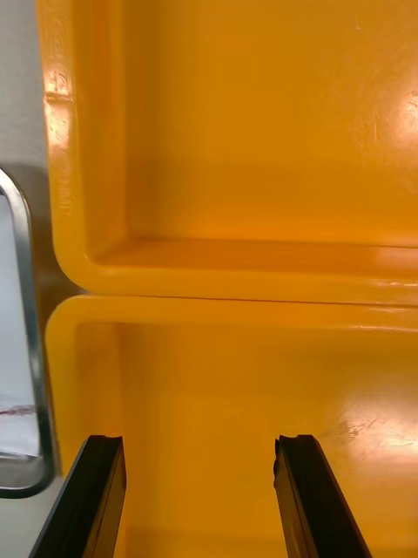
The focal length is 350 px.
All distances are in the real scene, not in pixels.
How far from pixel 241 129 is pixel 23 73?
14.2cm

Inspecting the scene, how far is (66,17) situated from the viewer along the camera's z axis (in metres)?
0.148

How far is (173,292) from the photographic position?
178 mm

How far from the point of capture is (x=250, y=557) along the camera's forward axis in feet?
1.015

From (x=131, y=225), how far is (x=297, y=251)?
110 mm

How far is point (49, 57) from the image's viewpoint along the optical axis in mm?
151

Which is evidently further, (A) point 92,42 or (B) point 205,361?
(B) point 205,361

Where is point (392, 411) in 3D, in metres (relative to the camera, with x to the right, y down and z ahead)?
(0.147, 0.103, 0.263)

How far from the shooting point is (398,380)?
0.255 metres

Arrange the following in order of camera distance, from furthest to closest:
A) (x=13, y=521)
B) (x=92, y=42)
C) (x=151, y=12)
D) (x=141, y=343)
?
(x=13, y=521) → (x=141, y=343) → (x=151, y=12) → (x=92, y=42)

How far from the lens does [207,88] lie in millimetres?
209

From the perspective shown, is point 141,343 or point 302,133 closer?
point 302,133

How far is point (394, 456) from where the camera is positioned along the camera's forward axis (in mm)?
274

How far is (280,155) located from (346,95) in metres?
0.051

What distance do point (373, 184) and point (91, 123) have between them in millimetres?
173

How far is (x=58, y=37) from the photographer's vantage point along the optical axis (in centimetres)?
15.0

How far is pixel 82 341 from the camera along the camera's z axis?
194 mm

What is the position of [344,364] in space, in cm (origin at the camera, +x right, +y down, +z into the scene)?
(10.6, 6.3, 25.4)

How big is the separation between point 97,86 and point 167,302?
120mm

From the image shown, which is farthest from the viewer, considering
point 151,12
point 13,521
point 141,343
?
point 13,521

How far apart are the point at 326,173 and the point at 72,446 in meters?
0.230

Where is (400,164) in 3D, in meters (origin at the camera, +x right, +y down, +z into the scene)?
(0.125, -0.072, 0.215)

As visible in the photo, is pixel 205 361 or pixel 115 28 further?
pixel 205 361
